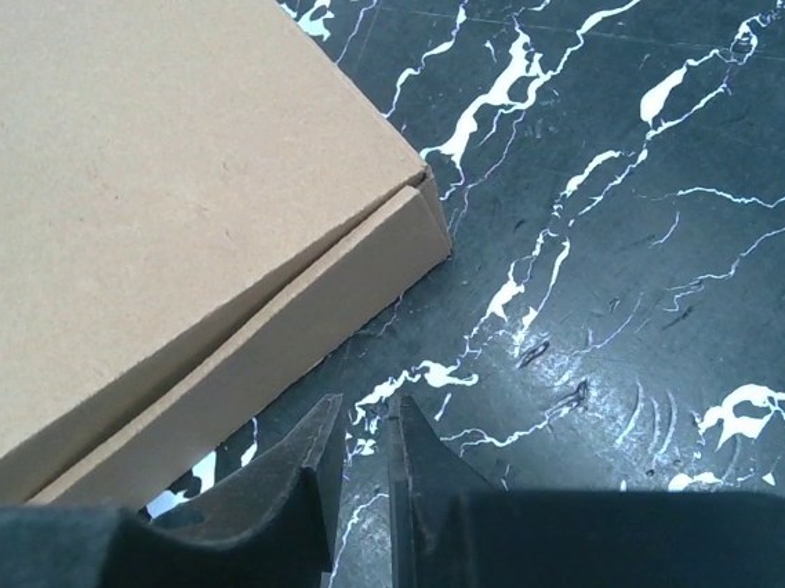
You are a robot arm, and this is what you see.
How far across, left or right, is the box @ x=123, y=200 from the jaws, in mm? 78 mm to the left
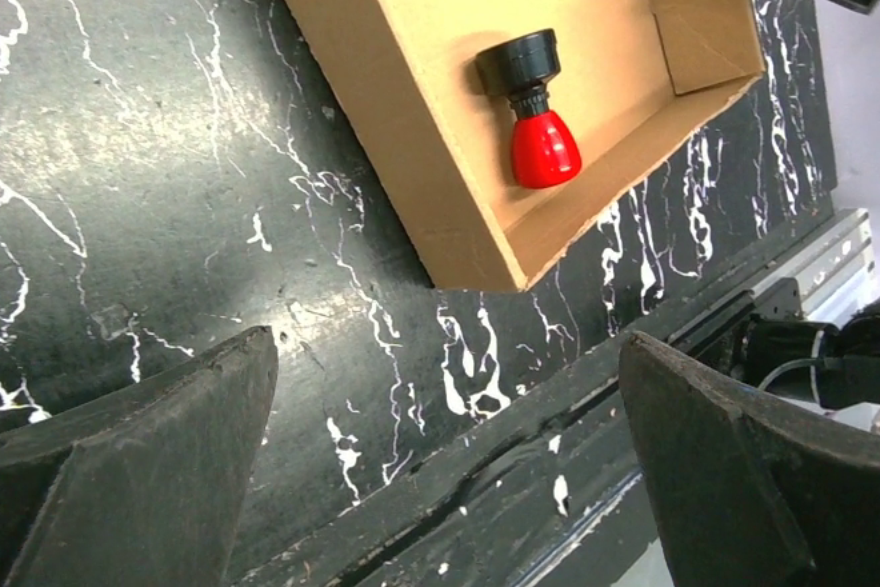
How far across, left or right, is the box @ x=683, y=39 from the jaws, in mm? 158 mm to the right
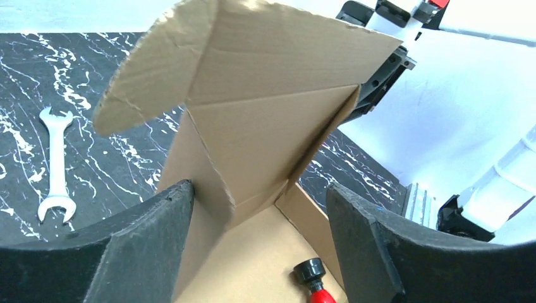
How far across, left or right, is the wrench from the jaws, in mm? 227 mm to the left
